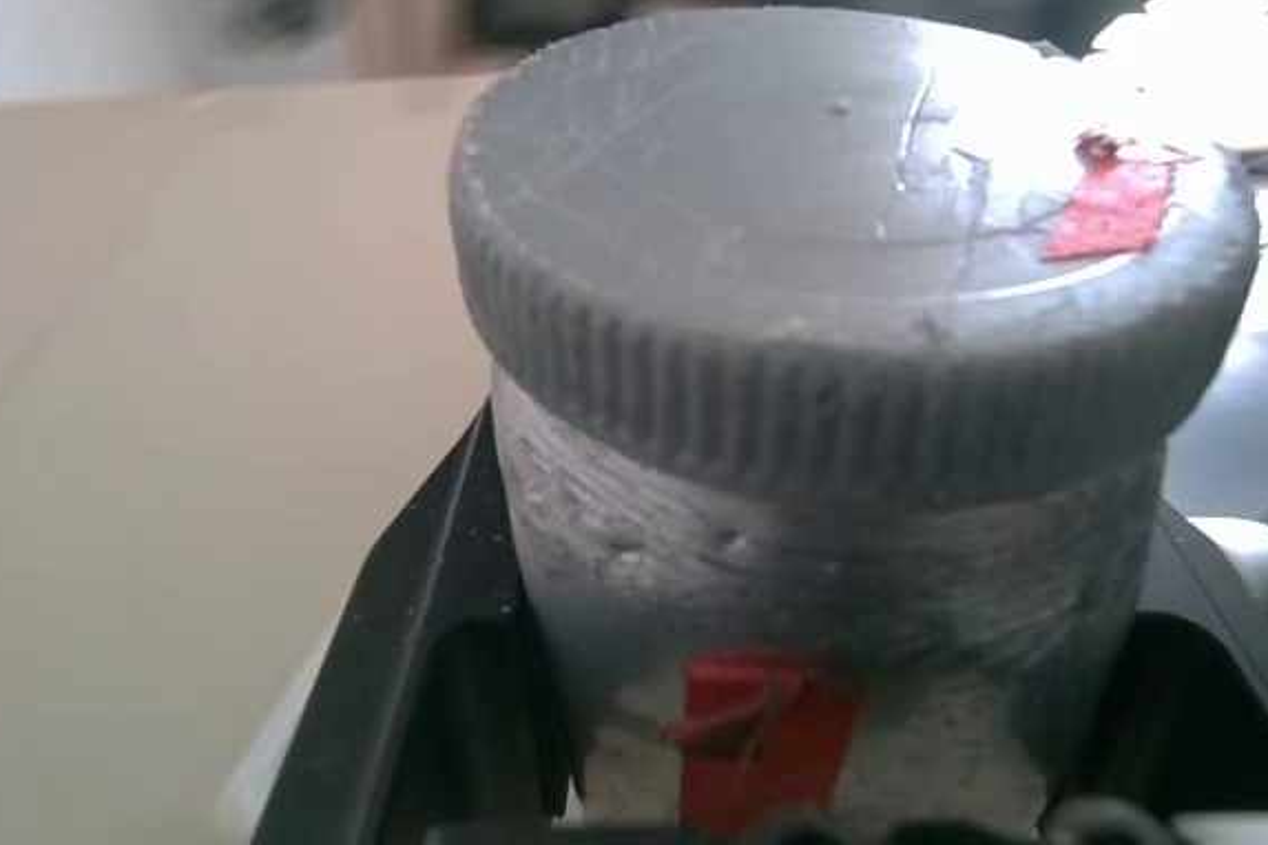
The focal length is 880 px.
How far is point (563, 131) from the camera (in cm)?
5.9
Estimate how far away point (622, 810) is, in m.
0.066
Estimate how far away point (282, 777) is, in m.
0.055
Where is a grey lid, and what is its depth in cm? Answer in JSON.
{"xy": [751, 235], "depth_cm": 5.5}
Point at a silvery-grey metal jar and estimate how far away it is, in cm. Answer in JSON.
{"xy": [815, 414], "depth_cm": 5.0}
